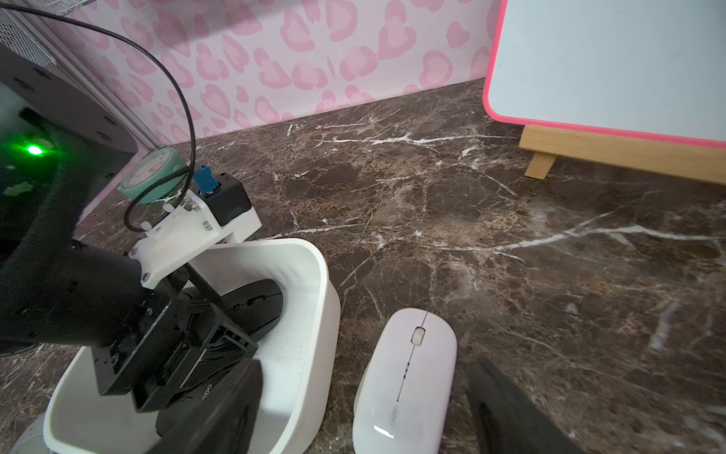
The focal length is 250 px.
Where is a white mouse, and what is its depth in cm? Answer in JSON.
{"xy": [404, 388], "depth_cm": 17.2}
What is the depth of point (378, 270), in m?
0.268
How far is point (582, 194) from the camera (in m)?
0.246
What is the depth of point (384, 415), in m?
0.170
